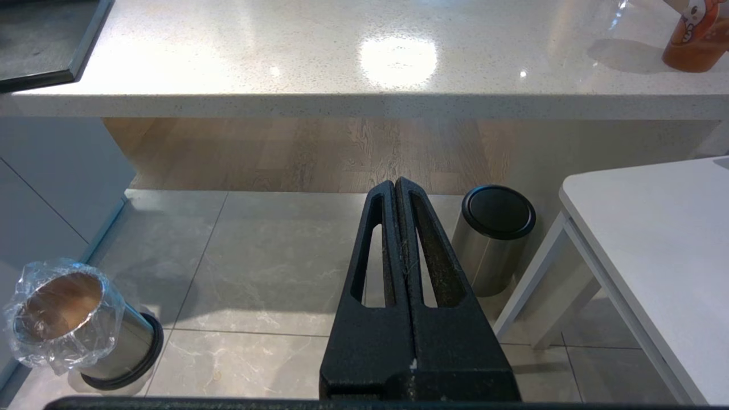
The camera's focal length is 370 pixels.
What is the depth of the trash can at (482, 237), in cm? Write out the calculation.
True span ≈ 19.5 cm
Edges: (456, 226), (521, 253)
Span in pixels = √((521 - 456)² + (253 - 226)²) = 70 px
Distance = focal length · true span / span in pixels = 370 · 19.5 / 70 = 103.1 cm
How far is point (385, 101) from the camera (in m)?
0.482
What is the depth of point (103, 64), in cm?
55.2
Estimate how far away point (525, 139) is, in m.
1.129
